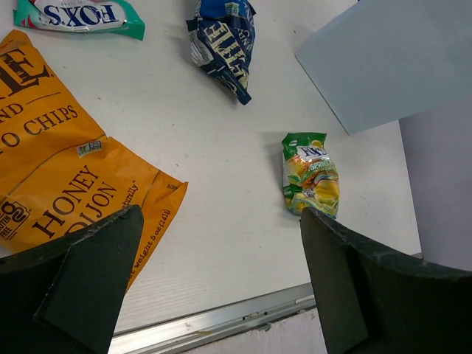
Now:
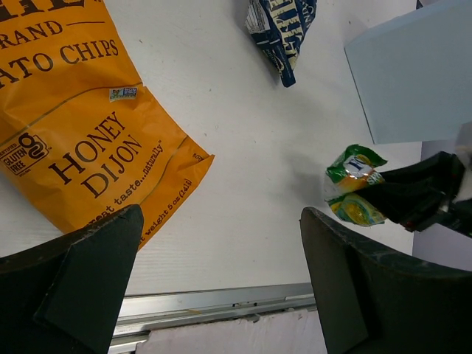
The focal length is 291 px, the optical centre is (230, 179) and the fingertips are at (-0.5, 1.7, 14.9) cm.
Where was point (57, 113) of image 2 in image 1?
[32, 179]
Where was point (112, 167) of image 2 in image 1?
[90, 214]
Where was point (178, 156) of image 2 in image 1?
[153, 191]
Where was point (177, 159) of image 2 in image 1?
[153, 193]
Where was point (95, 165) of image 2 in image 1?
[74, 215]
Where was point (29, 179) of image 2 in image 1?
[18, 241]
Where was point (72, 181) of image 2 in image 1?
[55, 233]
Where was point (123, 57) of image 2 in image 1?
[83, 117]
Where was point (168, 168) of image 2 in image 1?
[145, 203]
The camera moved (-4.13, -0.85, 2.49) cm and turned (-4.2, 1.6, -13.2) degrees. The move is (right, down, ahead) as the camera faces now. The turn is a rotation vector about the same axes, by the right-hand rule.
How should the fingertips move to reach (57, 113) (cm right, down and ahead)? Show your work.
Match in image 1: (32, 179)
Lens distortion: small
Without the rotation = (32, 179) rotated by (4.2, -1.6, 13.2) degrees = (26, 110)
Shift in x = 26 - 57 = -31 px
Pixels from centre = 26 - 230 = -204 px
Depth = (focal length × move right - pixels from centre × move ahead) / shift = (291 × (-4.13) - (-204) × 2.49) / (-31) = (-1201.83 - (-507.96)) / (-31) = -693.87 / (-31) = 22.4 cm
Right of the camera = (x - centre x) × depth / focal length = (57 - 230) × 22.4 / 291 = -13.3 cm
Down from the camera = (y - centre y) × depth / focal length = (113 - 179) × 22.4 / 291 = -5.1 cm
From the fingertips = (right, down, depth) - fingertips = (-13.3, -5.1, 22.4) - (-0.5, 1.7, 14.9) = (-12.8, -6.8, 7.5) cm
Would the fingertips close on that exact spot? no
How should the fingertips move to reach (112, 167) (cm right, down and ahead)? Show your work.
Match in image 1: (90, 214)
Lens distortion: small
Without the rotation = (90, 214) rotated by (4.2, -1.6, 13.2) degrees = (78, 159)
Shift in x = 78 - 112 = -34 px
Pixels from centre = 78 - 230 = -152 px
Depth = (focal length × move right - pixels from centre × move ahead) / shift = (291 × (-4.13) - (-152) × 2.49) / (-34) = (-1201.83 - (-378.48)) / (-34) = -823.35 / (-34) = 24.2 cm
Right of the camera = (x - centre x) × depth / focal length = (112 - 230) × 24.2 / 291 = -9.8 cm
Down from the camera = (y - centre y) × depth / focal length = (167 - 179) × 24.2 / 291 = -1.0 cm
From the fingertips = (right, down, depth) - fingertips = (-9.8, -1.0, 24.2) - (-0.5, 1.7, 14.9) = (-9.3, -2.7, 9.3) cm
Would the fingertips close on that exact spot? no
